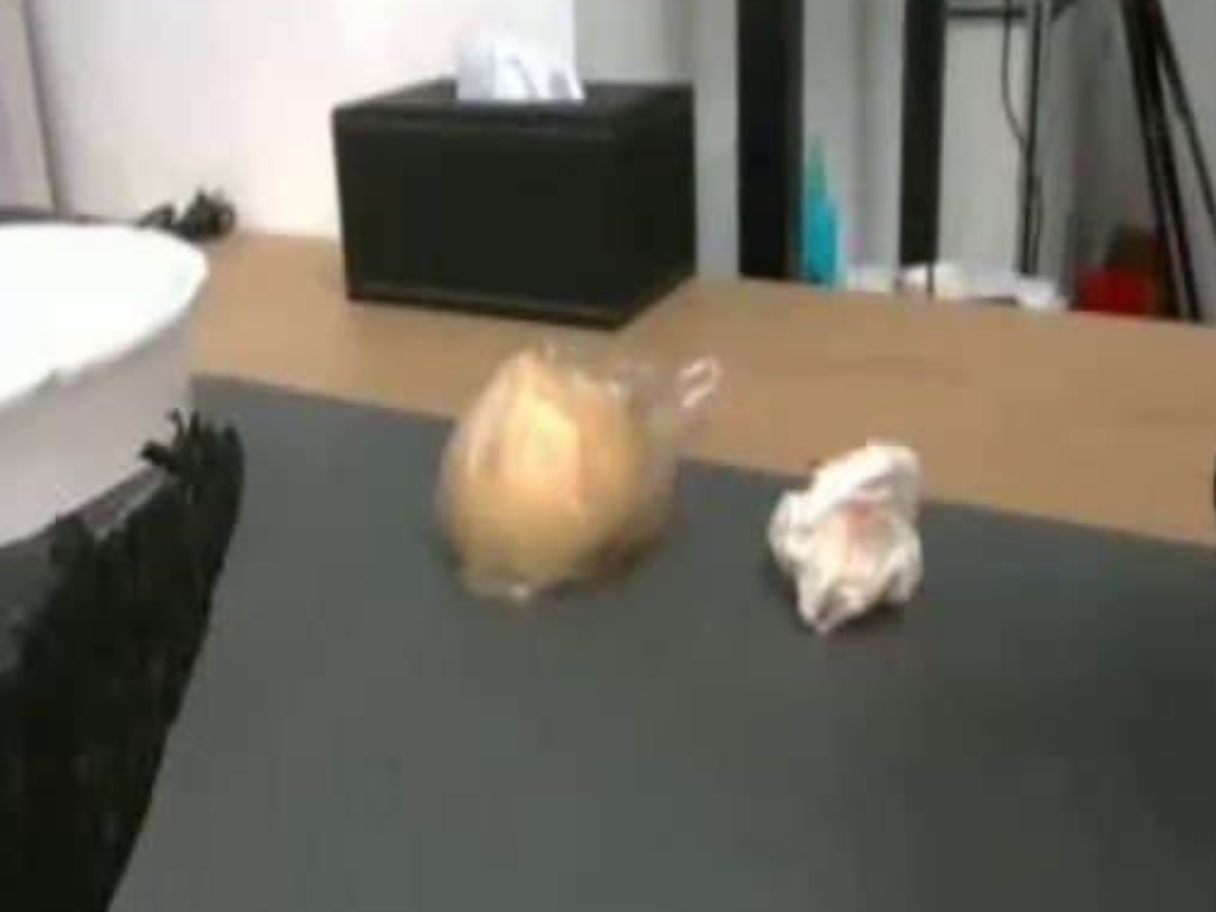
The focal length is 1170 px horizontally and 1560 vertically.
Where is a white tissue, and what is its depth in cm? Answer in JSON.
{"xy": [848, 546], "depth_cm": 40.6}
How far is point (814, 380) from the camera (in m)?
0.616
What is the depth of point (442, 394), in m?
0.631
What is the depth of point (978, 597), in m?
0.422
